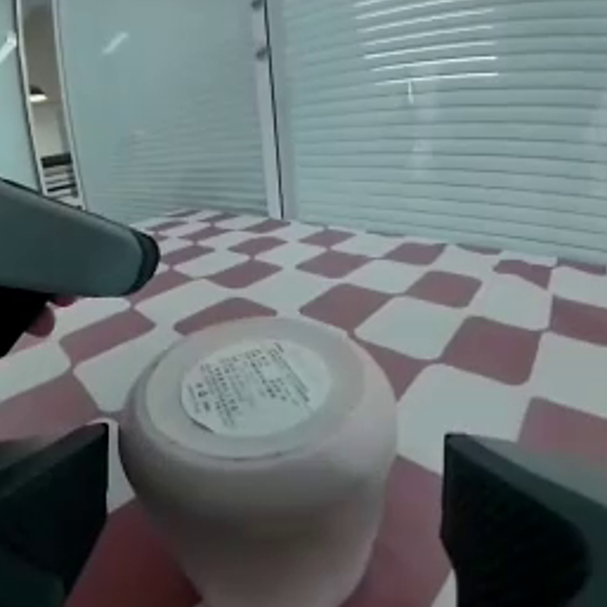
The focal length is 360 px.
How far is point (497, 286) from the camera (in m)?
0.336
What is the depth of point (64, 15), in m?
1.120
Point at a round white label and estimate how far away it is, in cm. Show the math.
Pixel: (251, 388)
Endpoints: (183, 388), (329, 388)
Span in pixels = 329 - 183 = 146 px
True span ≈ 4.3 cm
Depth = focal length * true span / span in pixels = 360 * 4.3 / 146 = 10.6 cm
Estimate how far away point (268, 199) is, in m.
0.692
